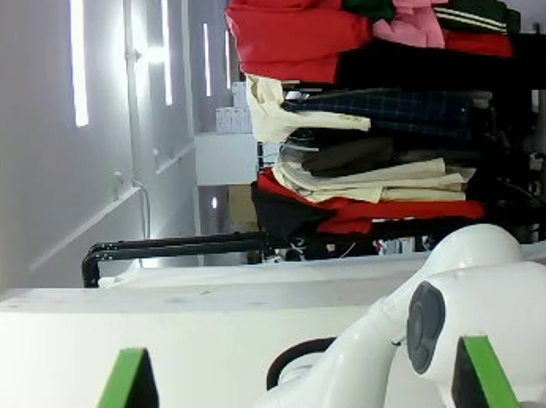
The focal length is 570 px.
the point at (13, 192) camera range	2.3 metres
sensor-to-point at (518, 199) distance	2.8 metres
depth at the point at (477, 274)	0.4 metres
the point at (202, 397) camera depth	1.9 metres
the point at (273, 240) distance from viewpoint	2.1 metres
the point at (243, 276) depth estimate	2.3 metres
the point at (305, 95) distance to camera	1.8 metres
